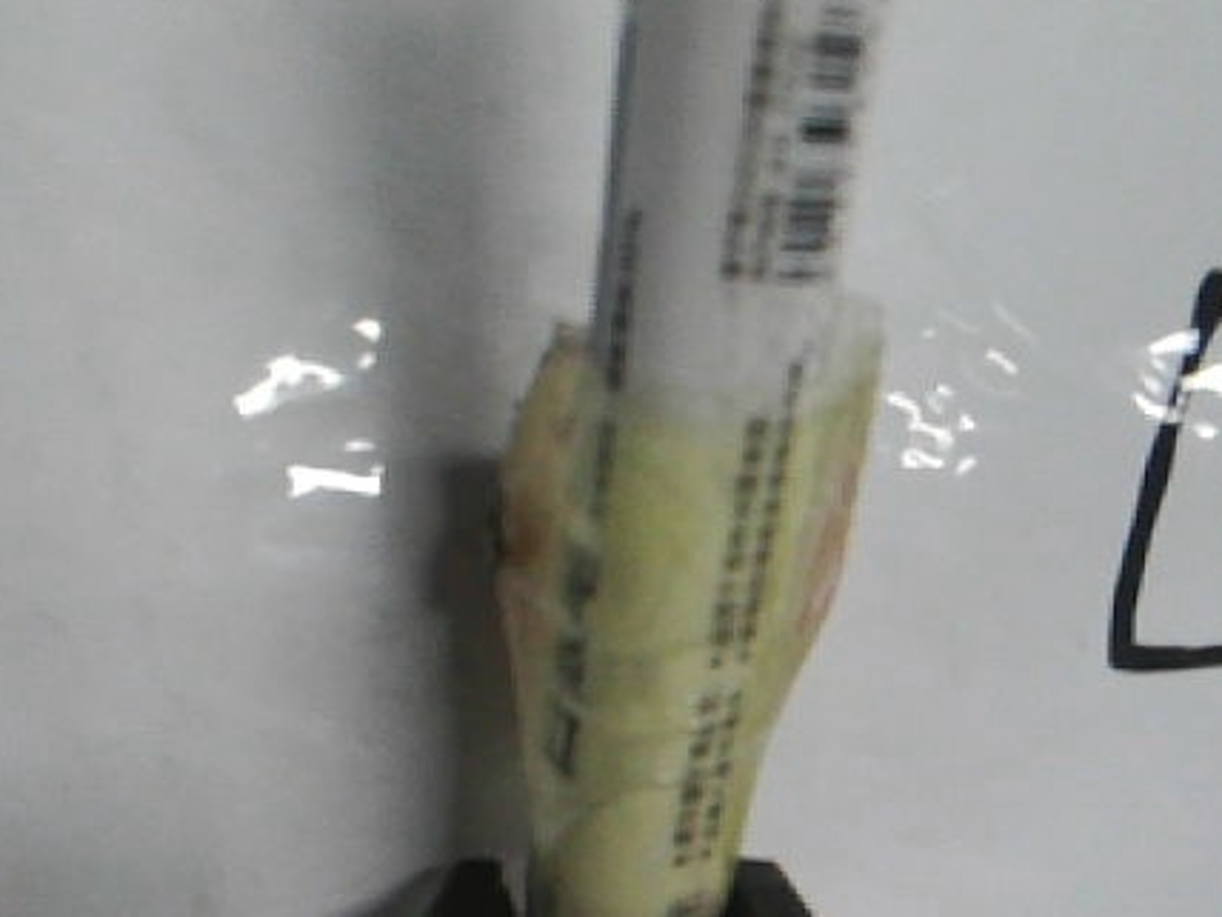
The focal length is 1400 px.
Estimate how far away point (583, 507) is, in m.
0.095
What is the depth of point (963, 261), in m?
0.136
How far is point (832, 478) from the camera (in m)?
0.097
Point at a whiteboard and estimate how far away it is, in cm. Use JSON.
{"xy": [141, 284], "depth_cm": 10.8}
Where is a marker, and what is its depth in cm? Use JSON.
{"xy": [686, 455], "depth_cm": 9.1}
